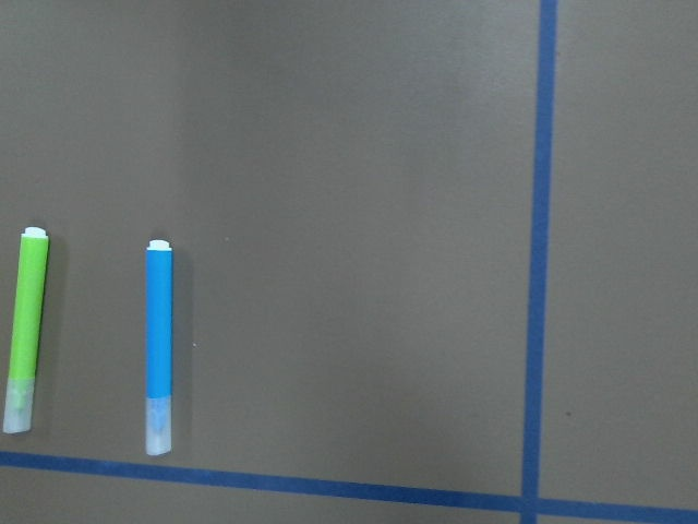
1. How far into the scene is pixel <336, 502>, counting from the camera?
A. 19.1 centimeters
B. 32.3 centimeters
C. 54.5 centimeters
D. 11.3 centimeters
B
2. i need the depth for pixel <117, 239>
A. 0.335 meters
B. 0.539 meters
A
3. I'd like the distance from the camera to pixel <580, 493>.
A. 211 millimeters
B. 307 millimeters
B
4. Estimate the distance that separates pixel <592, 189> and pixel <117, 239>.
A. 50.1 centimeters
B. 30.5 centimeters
B
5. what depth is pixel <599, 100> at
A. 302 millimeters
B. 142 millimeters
A
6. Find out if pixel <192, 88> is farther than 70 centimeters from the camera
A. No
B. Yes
A
